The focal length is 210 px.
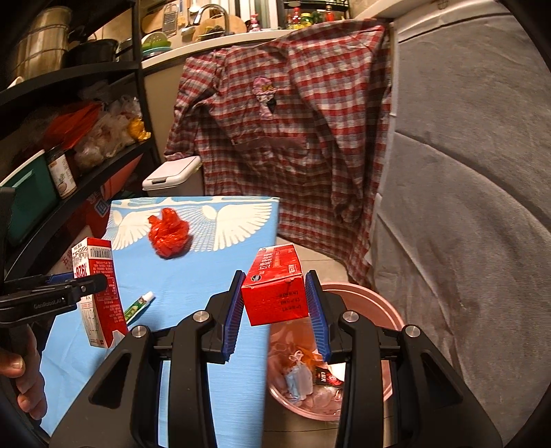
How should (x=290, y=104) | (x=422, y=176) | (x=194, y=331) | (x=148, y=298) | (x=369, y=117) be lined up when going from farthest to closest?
(x=290, y=104)
(x=369, y=117)
(x=148, y=298)
(x=422, y=176)
(x=194, y=331)

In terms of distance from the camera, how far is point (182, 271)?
14.30 inches

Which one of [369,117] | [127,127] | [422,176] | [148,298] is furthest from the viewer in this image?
[127,127]

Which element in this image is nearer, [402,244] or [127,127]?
[402,244]

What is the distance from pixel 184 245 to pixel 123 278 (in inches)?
6.13

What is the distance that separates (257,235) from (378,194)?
0.293 meters

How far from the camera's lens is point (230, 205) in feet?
1.700

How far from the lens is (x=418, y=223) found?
11.72 inches

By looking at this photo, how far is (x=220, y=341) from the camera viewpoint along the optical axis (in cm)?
6.3

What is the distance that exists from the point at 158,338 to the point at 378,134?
0.529m

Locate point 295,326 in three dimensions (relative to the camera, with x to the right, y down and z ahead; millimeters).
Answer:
(42, 209, 407)

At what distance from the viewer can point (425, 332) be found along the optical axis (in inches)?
9.52

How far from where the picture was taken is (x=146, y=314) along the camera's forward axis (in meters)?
0.283

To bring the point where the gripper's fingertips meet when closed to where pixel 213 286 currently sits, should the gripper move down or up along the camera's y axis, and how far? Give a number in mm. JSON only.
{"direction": "down", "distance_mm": 64}

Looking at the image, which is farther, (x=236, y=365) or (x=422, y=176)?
(x=422, y=176)

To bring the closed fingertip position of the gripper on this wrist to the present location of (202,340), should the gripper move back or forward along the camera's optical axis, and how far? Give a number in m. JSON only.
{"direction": "back", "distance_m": 0.065}

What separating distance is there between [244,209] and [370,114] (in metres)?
0.375

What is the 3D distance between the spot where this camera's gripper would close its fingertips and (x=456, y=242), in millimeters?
246

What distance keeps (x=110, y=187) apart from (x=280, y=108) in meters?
0.641

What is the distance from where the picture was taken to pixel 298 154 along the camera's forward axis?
2.065 feet

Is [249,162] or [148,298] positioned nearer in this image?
[148,298]

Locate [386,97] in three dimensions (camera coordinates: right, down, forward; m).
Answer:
(0.247, -0.284, 0.357)

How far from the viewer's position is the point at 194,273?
0.359 meters

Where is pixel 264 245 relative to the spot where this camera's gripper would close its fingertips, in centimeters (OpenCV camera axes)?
(-2.1, 0.0, 27.2)

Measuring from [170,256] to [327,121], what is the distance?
0.462 meters

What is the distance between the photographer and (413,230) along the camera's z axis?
0.313 metres

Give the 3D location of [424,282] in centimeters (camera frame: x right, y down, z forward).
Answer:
(24.2, 9.1, 27.3)
